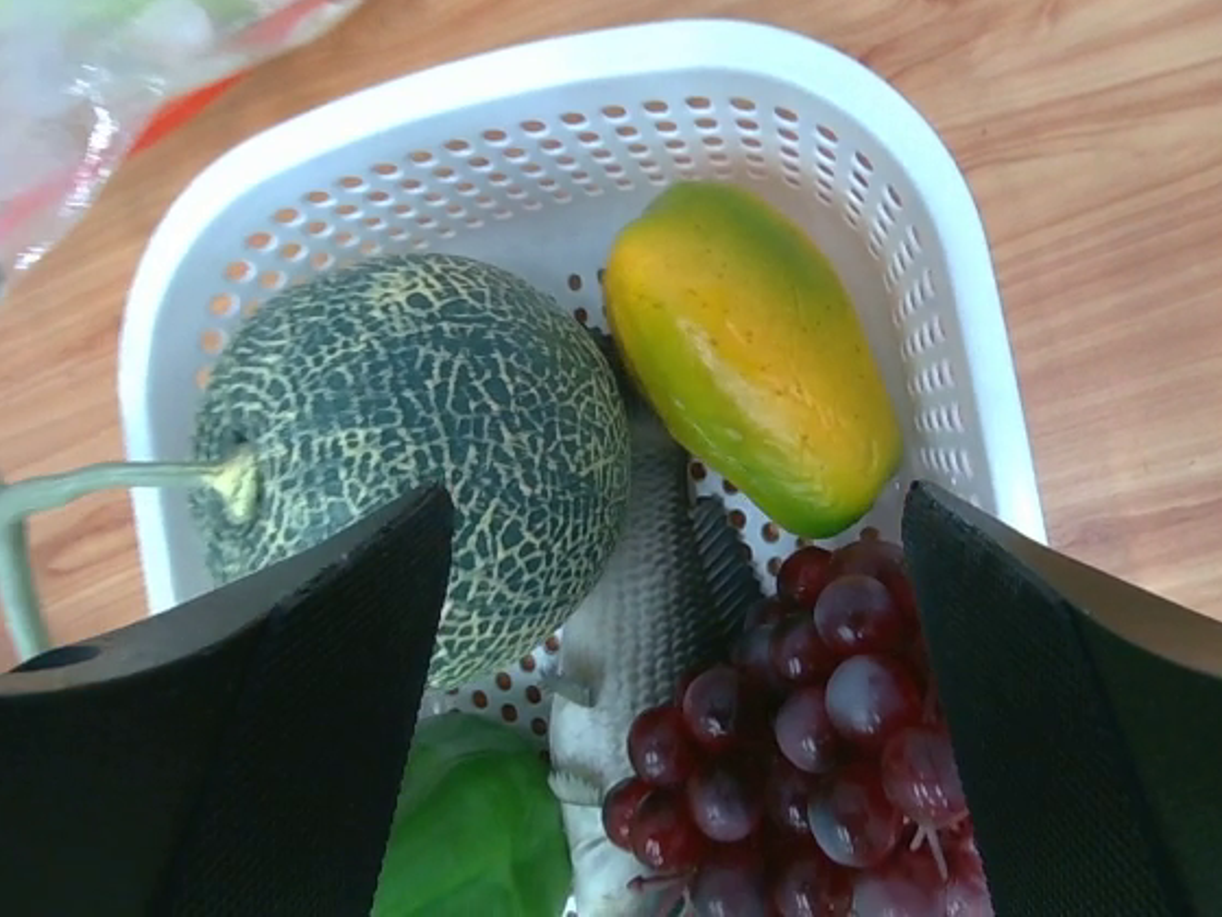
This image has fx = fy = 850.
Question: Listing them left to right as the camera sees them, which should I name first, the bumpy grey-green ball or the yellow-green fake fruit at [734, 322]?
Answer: The bumpy grey-green ball.

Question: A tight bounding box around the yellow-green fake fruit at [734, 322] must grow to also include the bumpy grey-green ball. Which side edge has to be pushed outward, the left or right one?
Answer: Left.

